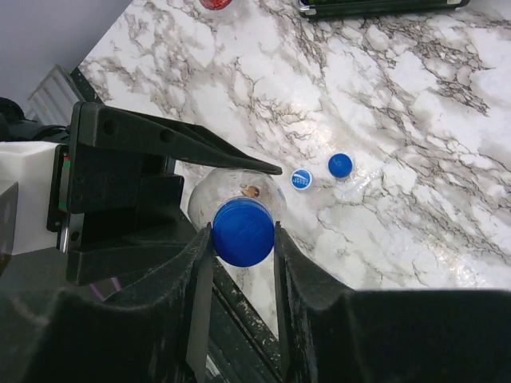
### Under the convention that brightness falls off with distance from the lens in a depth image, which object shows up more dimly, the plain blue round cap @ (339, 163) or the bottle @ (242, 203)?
the plain blue round cap

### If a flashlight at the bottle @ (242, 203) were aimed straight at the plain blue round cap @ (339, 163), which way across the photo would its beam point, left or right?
right

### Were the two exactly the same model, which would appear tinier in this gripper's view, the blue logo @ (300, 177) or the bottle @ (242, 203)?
the blue logo

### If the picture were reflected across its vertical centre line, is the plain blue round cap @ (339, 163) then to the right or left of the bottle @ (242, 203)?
left

